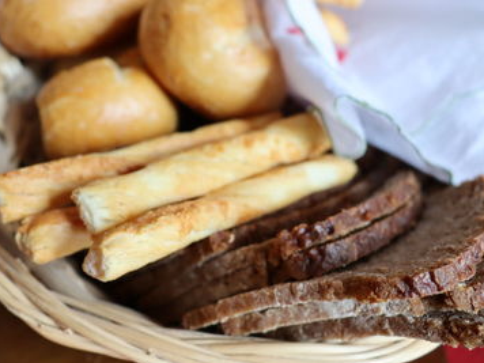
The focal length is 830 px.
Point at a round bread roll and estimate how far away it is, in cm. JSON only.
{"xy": [101, 109], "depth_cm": 41.8}
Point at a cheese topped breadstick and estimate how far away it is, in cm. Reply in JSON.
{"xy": [99, 165], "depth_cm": 38.5}
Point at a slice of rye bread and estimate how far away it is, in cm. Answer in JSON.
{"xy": [399, 261], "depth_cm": 35.3}
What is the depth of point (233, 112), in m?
0.438
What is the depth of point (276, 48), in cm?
42.4
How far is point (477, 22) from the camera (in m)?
0.445
